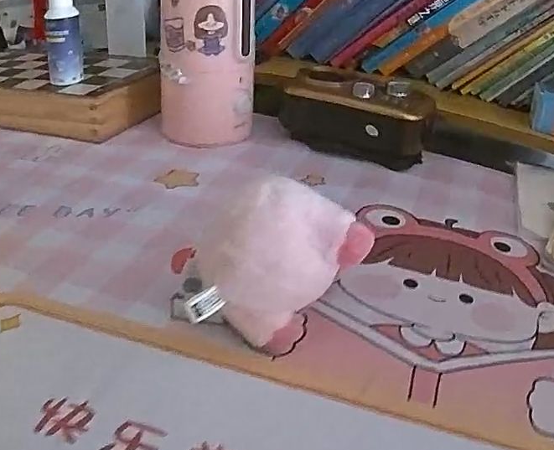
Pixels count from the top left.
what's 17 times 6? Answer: 17 times 6 is 102.
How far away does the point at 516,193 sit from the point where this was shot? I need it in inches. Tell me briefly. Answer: The point at 516,193 sits about 21.3 inches away.
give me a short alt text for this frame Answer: A soft pink toy lies on a cartoon-print desk mat with books and a pink bottle behind it.
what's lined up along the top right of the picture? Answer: a row of books
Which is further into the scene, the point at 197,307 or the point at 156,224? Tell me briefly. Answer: Probably the point at 156,224.
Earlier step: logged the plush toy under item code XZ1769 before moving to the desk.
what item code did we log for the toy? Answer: The toy was logged under item code XZ1769.
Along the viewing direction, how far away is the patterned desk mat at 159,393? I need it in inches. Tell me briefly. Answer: I'd say 11.6 inches.
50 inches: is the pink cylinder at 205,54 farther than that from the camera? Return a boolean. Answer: False
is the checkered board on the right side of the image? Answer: No, it's at the upper left.
